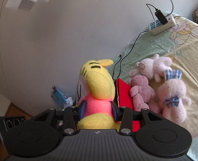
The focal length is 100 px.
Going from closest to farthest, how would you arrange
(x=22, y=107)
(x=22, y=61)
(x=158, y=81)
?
1. (x=158, y=81)
2. (x=22, y=61)
3. (x=22, y=107)

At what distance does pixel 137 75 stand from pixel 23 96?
1.863 m

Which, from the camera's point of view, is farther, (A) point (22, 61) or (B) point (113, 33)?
(A) point (22, 61)

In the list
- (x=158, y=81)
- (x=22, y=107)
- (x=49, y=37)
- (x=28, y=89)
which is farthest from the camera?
(x=22, y=107)

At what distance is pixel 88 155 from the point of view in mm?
38

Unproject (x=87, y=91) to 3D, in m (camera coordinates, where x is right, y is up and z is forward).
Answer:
(-0.015, -0.015, 0.129)

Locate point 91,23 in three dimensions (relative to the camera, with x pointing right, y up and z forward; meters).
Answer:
(-0.048, 0.368, 0.551)

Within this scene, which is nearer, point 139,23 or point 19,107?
point 139,23

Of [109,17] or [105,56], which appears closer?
[109,17]

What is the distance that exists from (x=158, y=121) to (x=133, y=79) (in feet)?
0.886

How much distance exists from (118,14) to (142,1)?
18.9cm

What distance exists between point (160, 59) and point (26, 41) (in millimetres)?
974

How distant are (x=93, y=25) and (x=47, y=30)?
1.177ft

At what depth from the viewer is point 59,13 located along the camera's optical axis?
500mm

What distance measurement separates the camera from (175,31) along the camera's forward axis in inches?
11.66

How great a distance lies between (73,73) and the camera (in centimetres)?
86.2

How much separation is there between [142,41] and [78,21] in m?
0.426

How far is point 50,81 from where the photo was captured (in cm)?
97.2

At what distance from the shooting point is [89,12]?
49.8 centimetres

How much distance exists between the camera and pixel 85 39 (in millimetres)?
634

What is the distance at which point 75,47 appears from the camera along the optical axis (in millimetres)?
678

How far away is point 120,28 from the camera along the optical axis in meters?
0.554

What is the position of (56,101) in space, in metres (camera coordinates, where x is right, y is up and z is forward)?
(-0.524, -0.265, 1.100)
